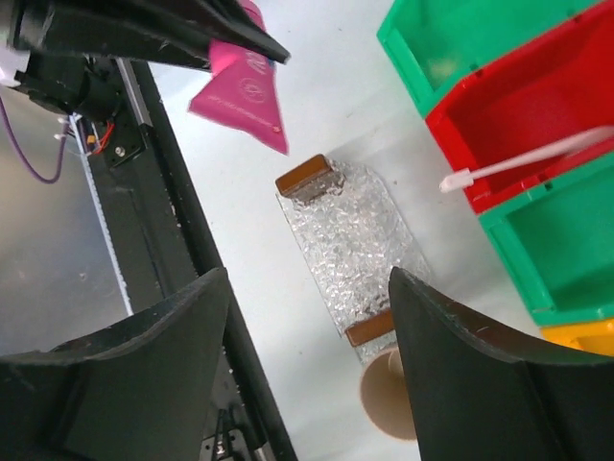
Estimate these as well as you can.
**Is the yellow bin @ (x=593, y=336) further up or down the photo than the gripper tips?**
Down

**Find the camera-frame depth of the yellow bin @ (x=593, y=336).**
32.0 cm

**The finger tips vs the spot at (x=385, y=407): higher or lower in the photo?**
Higher

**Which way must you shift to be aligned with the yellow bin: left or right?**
Right

